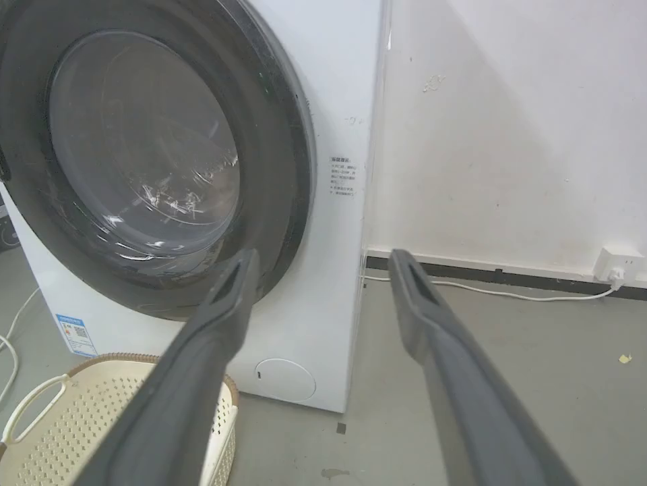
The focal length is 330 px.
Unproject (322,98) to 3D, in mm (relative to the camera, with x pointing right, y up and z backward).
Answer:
(-1, 156, -355)

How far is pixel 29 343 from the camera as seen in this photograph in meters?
0.75

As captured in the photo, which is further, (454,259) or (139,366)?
(454,259)

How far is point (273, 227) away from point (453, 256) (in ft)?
2.47

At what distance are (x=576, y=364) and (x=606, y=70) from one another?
664mm

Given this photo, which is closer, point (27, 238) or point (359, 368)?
point (27, 238)

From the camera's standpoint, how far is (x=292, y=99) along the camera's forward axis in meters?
0.32

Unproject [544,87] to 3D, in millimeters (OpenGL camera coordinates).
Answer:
(510, 360, -754)

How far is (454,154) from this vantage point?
858 mm

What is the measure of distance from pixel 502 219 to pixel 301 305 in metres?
0.69

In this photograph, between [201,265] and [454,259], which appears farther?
[454,259]

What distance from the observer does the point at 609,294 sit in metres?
0.96

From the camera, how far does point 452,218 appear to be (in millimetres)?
936

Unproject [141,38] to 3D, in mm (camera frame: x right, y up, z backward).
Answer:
(-205, 230, -355)

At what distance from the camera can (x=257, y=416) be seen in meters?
0.62

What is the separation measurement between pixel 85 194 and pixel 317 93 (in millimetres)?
403

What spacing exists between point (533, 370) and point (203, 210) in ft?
2.50

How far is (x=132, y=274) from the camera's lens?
47.0 cm

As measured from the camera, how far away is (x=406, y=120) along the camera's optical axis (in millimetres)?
843

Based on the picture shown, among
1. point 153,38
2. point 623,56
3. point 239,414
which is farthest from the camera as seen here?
point 623,56

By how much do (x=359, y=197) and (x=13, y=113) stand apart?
1.583 feet

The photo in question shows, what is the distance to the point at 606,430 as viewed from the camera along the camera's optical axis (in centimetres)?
60.1

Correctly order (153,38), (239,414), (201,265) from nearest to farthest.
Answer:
1. (153,38)
2. (201,265)
3. (239,414)
